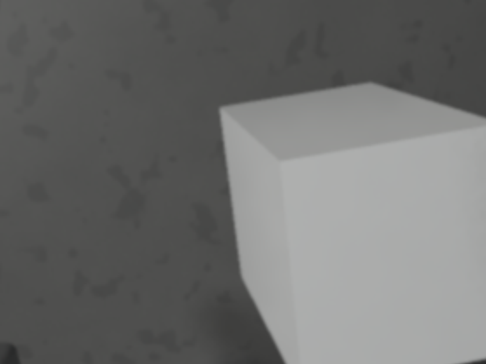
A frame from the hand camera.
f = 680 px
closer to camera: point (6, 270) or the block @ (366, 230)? The block @ (366, 230) is nearer the lens.
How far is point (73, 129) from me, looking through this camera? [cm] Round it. 17cm.
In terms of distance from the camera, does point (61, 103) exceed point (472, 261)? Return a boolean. True
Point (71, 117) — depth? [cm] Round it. Maybe 17cm.
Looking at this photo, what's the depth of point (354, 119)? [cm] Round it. Approximately 14cm.
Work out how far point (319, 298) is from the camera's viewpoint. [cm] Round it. About 12cm.
